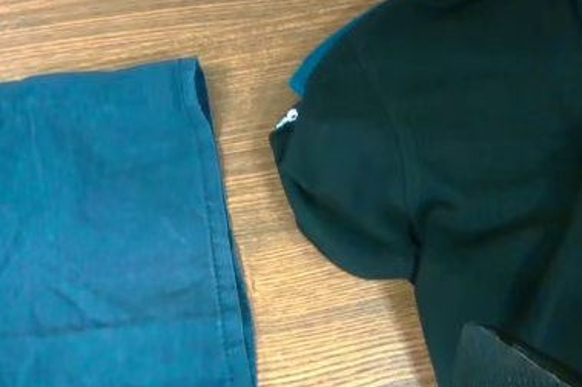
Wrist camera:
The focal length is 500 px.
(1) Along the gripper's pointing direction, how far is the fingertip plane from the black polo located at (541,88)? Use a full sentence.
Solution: Along where the gripper points, the separation between its tips and the black polo located at (541,88) is 234 mm.
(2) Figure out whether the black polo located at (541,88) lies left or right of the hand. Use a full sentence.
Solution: From the hand's current position, the black polo located at (541,88) is to the right.
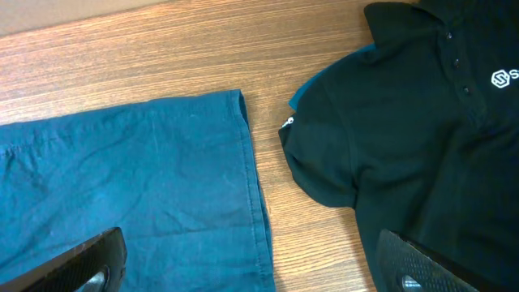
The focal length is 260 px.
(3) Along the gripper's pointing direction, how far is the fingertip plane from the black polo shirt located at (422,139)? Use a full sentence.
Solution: Along where the gripper points, the separation between its tips and the black polo shirt located at (422,139) is 209 mm.
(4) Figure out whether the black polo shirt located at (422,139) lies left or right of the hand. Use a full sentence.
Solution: From the hand's current position, the black polo shirt located at (422,139) is to the right.
